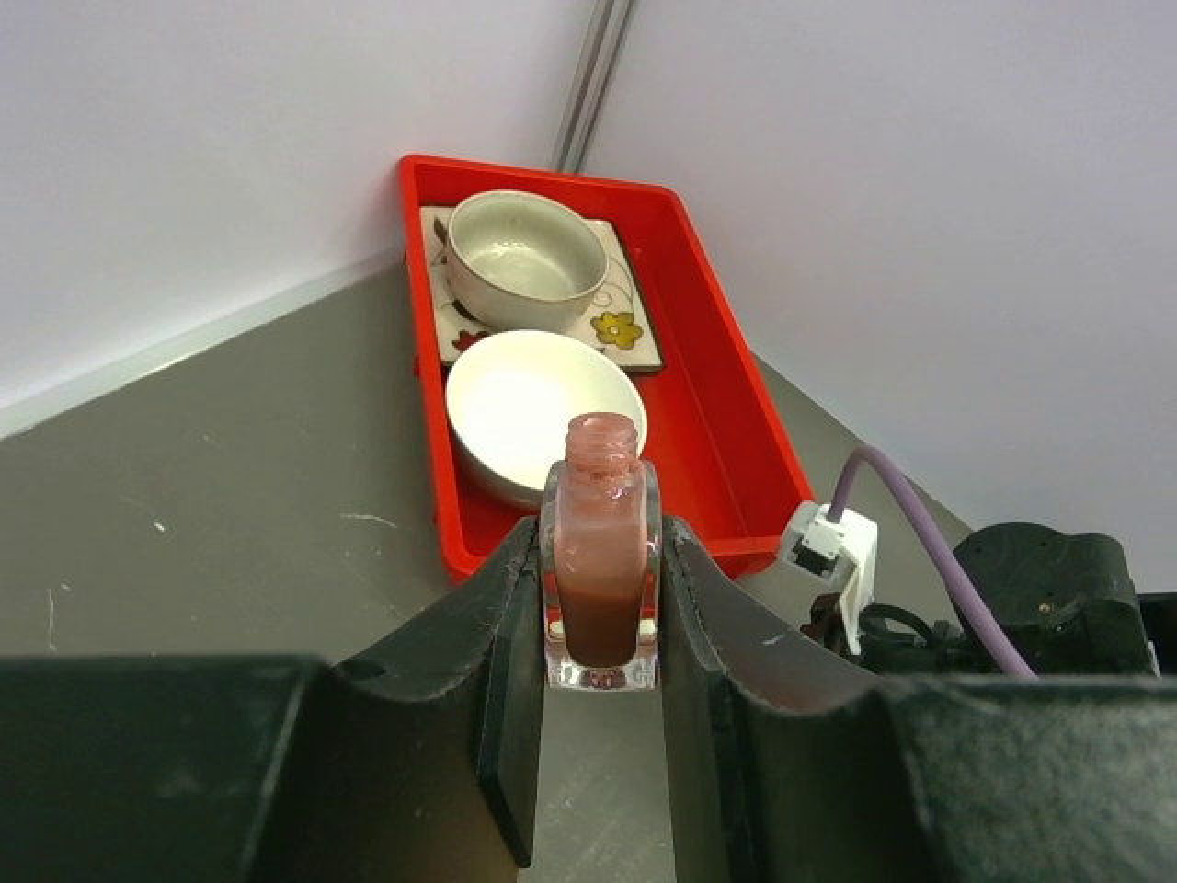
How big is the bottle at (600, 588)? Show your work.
Physical size ~ 4.8 cm
Edge pixels: (600, 412), (600, 687)
Size in pixels = 687 - 412 = 275 px
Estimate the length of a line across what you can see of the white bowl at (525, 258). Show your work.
Physical size ~ 14.5 cm
Edge pixels: (447, 261), (607, 261)
Size in pixels = 607 - 447 = 160 px
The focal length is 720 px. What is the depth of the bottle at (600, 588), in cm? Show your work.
Depth = focal length * physical size / size in pixels = 720 * 4.8 / 275 = 12.6 cm
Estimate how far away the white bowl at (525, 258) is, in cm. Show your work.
Depth = focal length * physical size / size in pixels = 720 * 14.5 / 160 = 65.2 cm
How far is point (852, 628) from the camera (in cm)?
38.7
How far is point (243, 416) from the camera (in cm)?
54.9
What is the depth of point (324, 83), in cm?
54.6
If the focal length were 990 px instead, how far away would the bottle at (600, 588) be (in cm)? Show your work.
Depth = focal length * physical size / size in pixels = 990 * 4.8 / 275 = 17.3 cm
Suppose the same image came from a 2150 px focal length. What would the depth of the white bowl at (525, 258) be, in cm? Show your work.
Depth = focal length * physical size / size in pixels = 2150 * 14.5 / 160 = 194.8 cm
